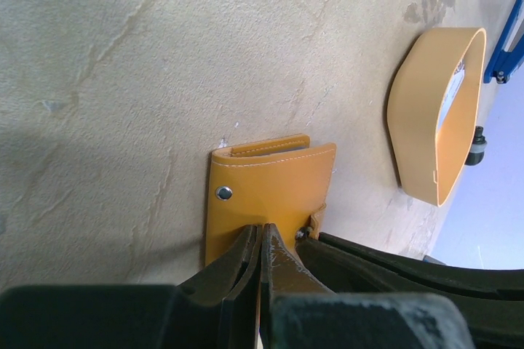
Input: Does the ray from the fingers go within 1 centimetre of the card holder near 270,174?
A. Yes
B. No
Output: B
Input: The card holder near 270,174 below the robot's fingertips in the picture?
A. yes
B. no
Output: B
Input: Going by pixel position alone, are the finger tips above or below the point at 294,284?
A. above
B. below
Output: A
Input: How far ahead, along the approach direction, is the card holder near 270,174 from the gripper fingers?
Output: 1.6 centimetres
